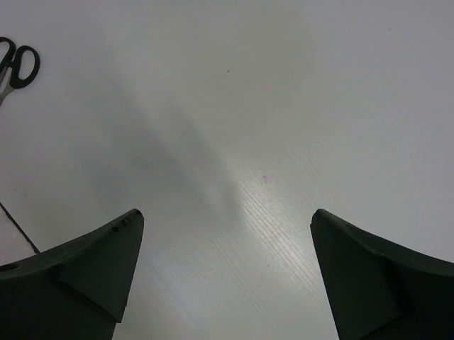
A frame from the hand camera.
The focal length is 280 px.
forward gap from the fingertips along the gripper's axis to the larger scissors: 228 mm
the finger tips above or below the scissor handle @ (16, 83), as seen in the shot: Below
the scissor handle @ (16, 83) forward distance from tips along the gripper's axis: 209 mm
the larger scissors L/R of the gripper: Left
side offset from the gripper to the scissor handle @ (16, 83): Left: 243 mm
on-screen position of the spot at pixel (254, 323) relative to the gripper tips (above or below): Below
